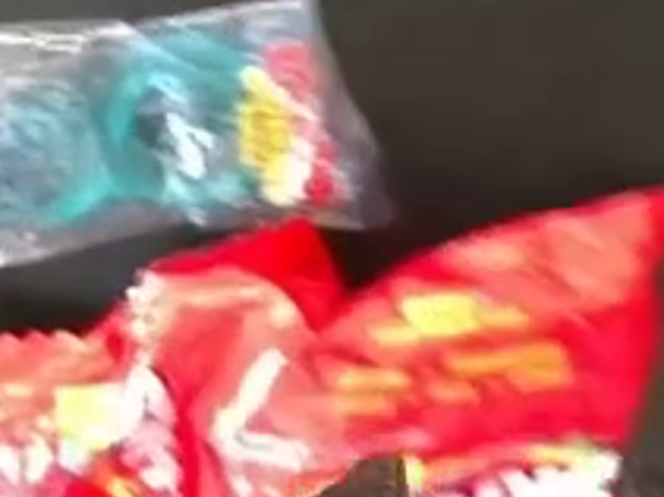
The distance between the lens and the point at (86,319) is 17 cm.
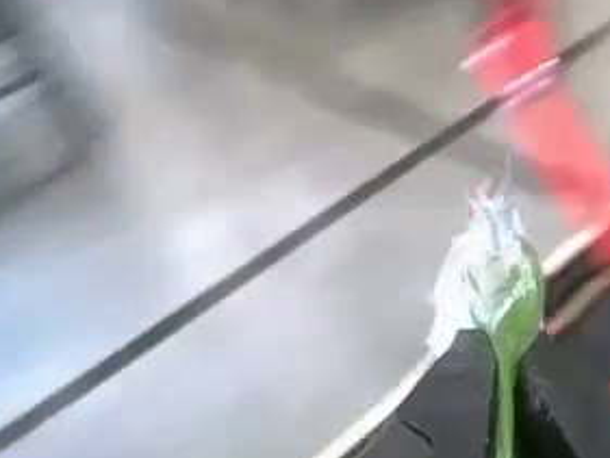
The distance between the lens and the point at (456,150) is 230 cm.
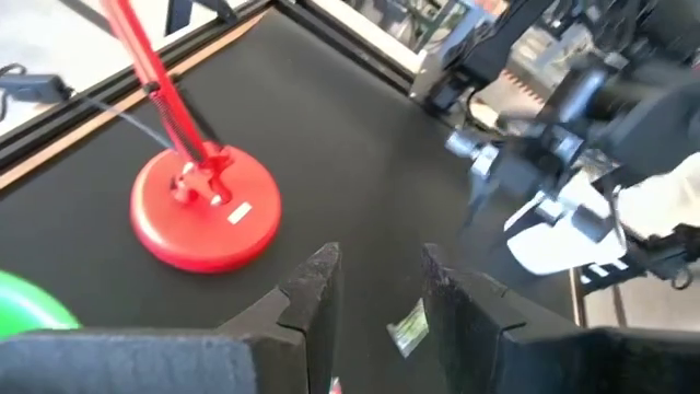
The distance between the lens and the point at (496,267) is 55 cm.
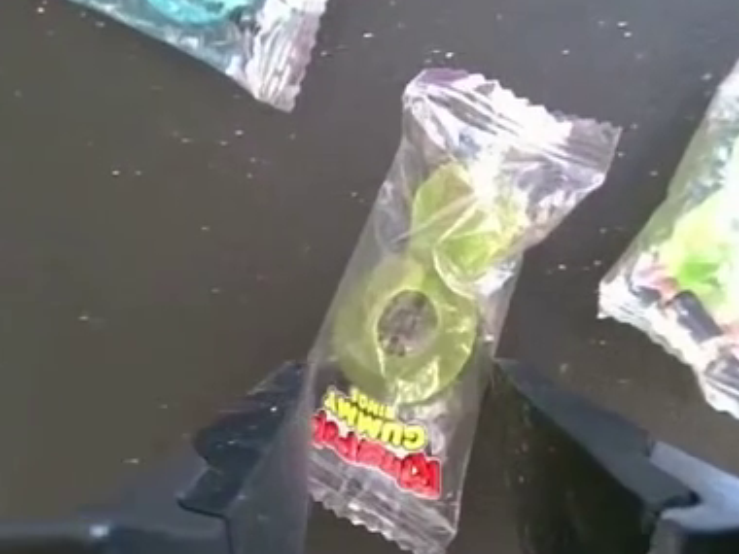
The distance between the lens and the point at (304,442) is 9 cm.
